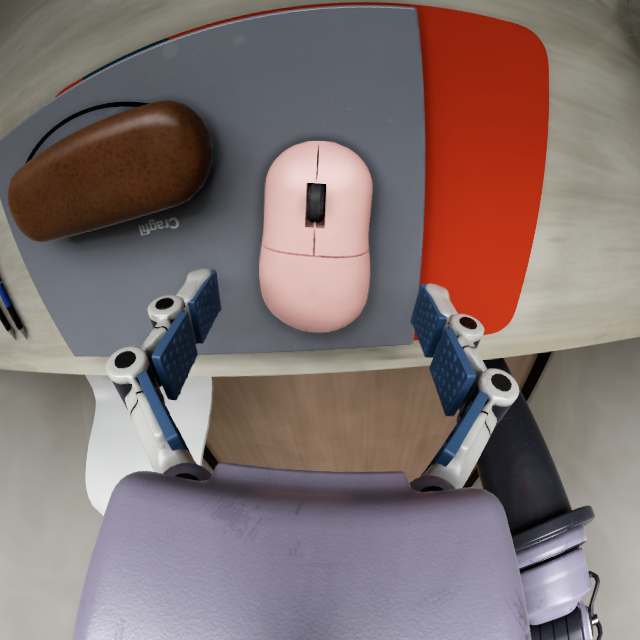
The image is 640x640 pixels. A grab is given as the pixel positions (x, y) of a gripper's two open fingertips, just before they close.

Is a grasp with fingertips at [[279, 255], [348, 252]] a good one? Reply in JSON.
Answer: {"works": false, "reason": "too_narrow"}

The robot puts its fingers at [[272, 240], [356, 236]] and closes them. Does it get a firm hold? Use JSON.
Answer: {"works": false, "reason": "too_narrow"}

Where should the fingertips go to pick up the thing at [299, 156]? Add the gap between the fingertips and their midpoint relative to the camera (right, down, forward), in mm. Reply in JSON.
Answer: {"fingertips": [[245, 239], [386, 240]], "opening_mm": 80, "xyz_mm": [-2, -45, 169]}

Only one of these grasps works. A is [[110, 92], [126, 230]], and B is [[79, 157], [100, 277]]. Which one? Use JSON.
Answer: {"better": "A", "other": "finger_hits_object"}

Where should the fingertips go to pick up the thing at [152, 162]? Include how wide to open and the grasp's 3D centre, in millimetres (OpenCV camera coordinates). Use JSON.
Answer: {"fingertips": [[90, 97], [118, 232]], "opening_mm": 90, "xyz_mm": [-130, -92, 137]}

